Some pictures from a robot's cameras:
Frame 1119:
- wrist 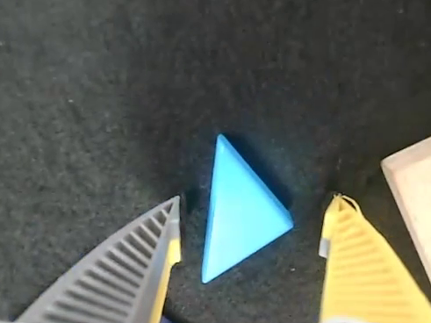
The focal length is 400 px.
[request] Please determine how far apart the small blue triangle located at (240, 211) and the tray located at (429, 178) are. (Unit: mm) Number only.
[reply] 52
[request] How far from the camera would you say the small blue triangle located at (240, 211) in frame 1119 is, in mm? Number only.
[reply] 112
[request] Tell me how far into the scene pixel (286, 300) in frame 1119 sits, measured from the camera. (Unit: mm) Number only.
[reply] 131
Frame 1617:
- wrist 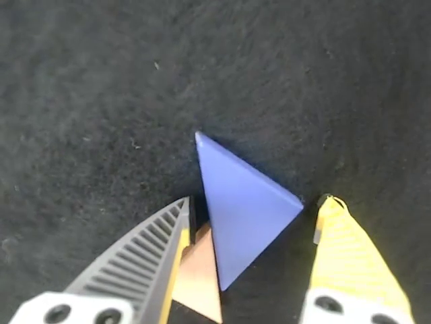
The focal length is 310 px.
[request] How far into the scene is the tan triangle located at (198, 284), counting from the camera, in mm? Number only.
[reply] 115
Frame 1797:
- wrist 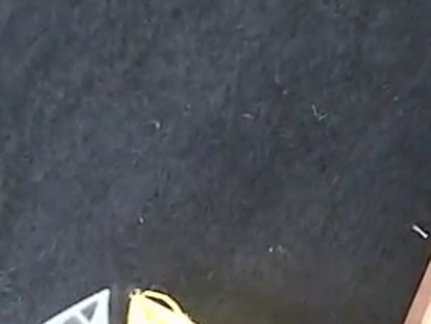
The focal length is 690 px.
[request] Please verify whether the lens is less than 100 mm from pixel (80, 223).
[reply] No.
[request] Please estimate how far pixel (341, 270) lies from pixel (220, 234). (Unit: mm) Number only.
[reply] 27
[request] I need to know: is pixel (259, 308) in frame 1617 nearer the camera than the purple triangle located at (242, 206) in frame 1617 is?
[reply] No.
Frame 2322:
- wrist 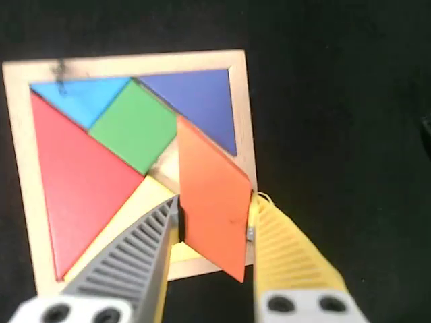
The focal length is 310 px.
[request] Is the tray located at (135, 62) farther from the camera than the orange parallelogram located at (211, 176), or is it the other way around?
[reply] tray
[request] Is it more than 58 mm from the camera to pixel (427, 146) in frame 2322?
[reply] Yes.
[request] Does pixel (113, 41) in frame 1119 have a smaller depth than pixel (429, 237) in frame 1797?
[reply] Yes.
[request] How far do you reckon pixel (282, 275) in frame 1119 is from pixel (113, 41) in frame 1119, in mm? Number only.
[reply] 85
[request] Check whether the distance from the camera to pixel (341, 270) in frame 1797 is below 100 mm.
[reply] No.
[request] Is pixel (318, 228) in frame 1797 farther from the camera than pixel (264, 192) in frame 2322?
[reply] No.
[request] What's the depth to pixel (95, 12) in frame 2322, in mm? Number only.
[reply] 159
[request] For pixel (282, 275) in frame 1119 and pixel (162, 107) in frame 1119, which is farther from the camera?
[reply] pixel (282, 275) in frame 1119
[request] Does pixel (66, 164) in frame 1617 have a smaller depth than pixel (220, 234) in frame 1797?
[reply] Yes.
